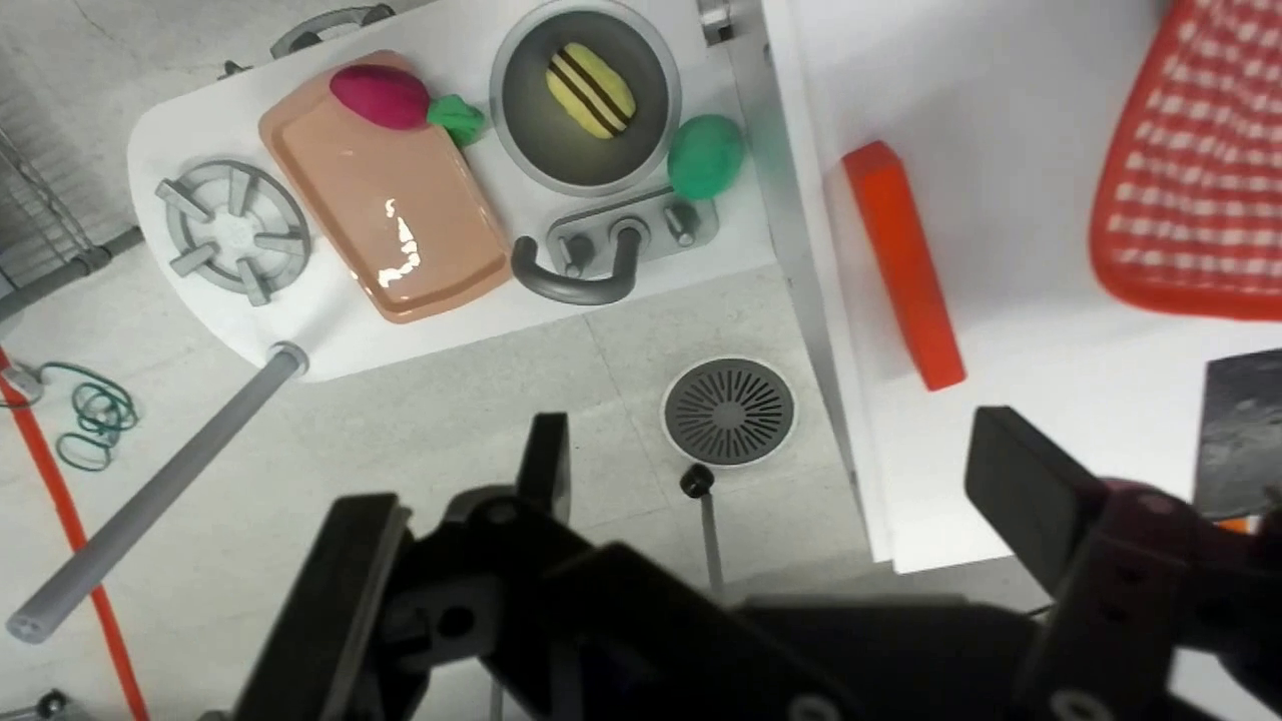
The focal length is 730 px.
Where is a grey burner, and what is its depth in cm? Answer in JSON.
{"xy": [238, 230], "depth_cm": 69.8}
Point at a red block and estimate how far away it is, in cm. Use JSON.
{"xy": [906, 264], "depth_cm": 25.6}
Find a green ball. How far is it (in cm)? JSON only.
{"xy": [706, 157], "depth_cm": 58.9}
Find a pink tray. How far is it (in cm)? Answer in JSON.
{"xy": [401, 211], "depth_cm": 66.8}
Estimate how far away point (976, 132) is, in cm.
26.1
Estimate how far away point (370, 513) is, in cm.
11.0
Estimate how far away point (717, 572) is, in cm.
122.8
